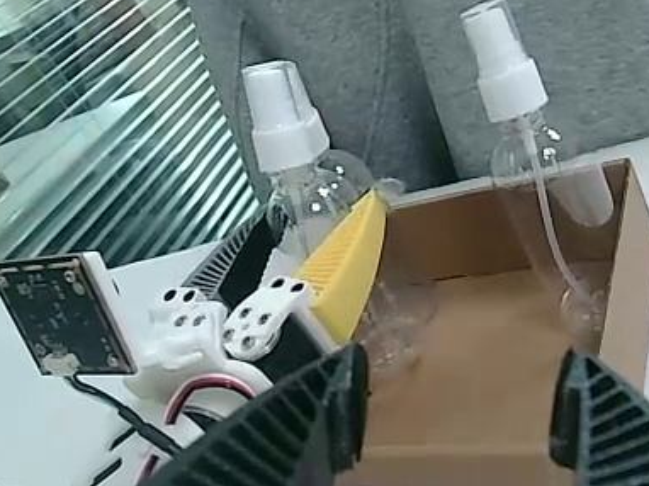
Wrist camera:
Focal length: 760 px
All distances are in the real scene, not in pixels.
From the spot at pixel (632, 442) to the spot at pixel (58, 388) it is 51.8cm.
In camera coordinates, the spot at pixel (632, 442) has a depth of 10.3cm.
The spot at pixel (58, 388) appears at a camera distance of 56.2cm.
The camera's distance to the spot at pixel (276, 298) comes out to 28.0cm.
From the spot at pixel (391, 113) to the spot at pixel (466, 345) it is 21.0cm.
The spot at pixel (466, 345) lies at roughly 37.7cm from the camera.
